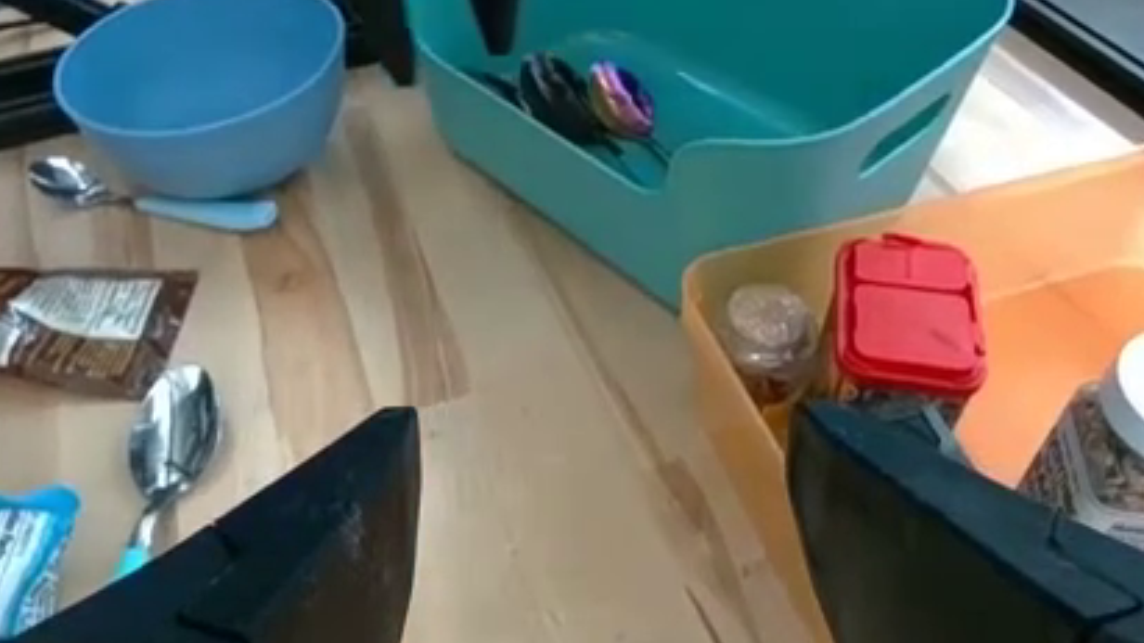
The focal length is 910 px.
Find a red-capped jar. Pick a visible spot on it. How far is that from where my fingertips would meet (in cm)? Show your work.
Where the fingertips would meet: pixel (626, 453), depth: about 10.9 cm
Red-capped jar: pixel (906, 349), depth: about 29.4 cm
Forward = object depth - fingertip depth = 29.4 - 10.9 = 18.5 cm
Right of the fingertips: about 10.9 cm
Down from the fingertips: about -0.2 cm
Straight-line distance = sqrt(forward^2 + right^2 + down^2) = sqrt(18.5^2 + 10.9^2 + (-0.2)^2) = 21.5 cm
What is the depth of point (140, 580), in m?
0.07
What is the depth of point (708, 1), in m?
0.54
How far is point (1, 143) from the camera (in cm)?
54.0
